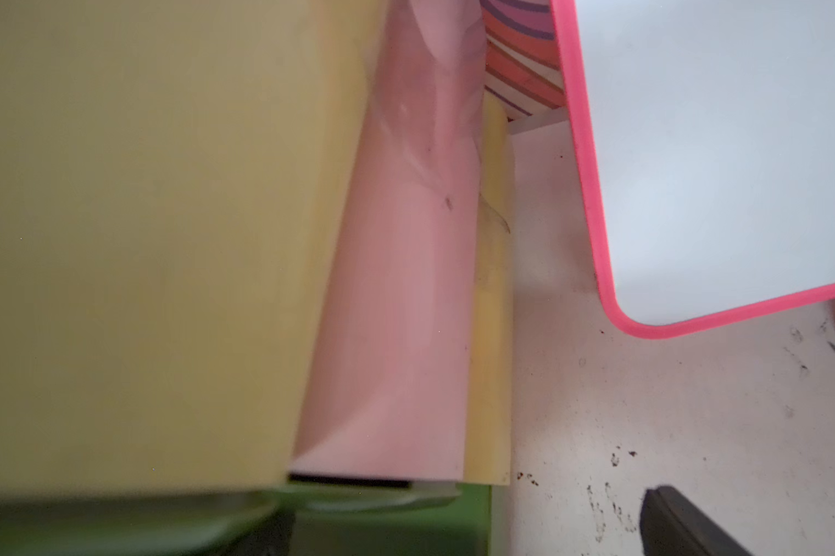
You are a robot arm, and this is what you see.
**Question:** Does reaching the whiteboard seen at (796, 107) mean moving the hand left or right? Answer in a sentence.
**Answer:** The answer is right.

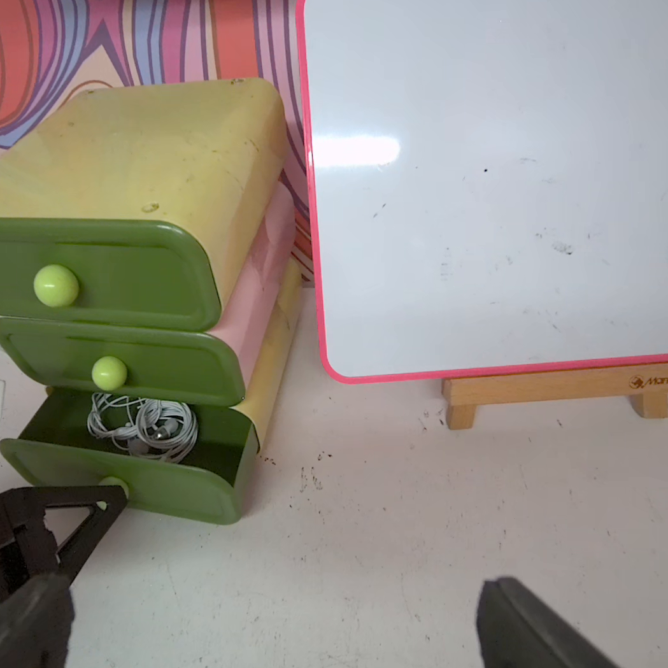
**Question:** Does reaching the bottom drawer seen at (194, 488) mean moving the hand left or right? Answer in a sentence.
**Answer:** The answer is left.

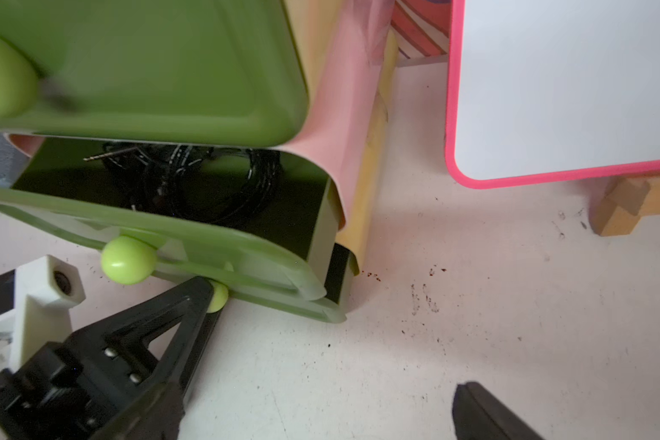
**Question:** Does reaching the whiteboard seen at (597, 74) mean moving the hand left or right? Answer in a sentence.
**Answer:** The answer is right.

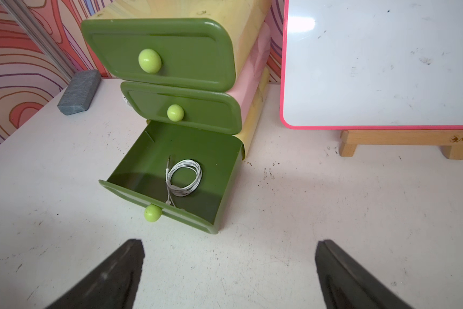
**Question:** Does reaching the wooden easel mean moving the hand left or right? Answer in a sentence.
**Answer:** The answer is right.

